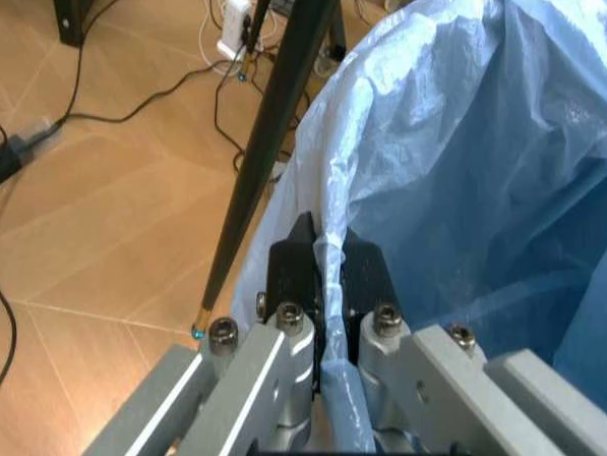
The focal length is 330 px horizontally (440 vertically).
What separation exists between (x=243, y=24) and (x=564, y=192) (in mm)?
1183

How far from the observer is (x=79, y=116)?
35.22 inches

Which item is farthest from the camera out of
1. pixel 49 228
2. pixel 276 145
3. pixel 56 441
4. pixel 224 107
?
pixel 224 107

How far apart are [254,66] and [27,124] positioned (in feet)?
2.426

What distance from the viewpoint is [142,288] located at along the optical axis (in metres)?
0.750

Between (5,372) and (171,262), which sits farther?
(171,262)

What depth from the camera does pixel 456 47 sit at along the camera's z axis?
13.3cm

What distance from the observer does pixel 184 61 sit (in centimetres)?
114.6

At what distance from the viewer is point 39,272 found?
2.249ft

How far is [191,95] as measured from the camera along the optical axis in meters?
1.083

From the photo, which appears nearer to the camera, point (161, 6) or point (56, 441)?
point (56, 441)

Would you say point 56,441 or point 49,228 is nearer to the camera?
point 56,441

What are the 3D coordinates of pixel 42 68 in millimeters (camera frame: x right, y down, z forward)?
(-756, -345, 921)

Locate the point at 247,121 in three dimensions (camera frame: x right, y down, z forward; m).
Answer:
(-0.191, -0.272, 1.122)

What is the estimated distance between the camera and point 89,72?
38.39 inches

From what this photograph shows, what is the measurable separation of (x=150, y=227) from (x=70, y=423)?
0.363m

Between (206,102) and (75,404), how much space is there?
75.6 cm

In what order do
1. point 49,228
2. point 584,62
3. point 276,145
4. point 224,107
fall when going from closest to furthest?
1. point 584,62
2. point 276,145
3. point 49,228
4. point 224,107

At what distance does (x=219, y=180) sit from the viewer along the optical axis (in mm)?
967

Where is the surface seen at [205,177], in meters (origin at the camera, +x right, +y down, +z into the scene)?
(-0.286, -0.110, 0.954)

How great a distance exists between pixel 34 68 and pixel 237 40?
0.624 metres

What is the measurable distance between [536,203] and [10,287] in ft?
2.886

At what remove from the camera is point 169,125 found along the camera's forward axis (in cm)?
99.1
